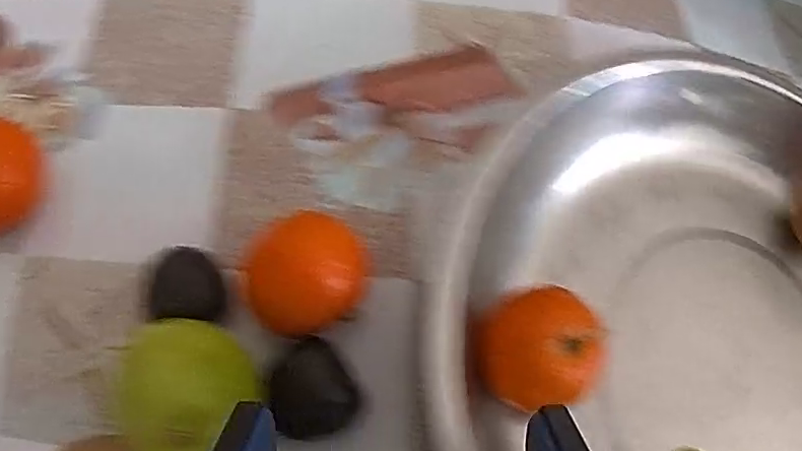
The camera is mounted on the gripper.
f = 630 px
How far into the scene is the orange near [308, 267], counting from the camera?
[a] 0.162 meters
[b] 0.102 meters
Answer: a
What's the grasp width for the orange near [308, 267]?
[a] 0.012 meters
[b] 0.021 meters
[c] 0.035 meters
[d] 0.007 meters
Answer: c
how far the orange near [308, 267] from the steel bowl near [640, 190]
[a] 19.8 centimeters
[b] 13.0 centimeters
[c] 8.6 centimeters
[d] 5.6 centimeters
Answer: b
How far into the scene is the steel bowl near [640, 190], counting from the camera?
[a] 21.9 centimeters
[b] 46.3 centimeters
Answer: a
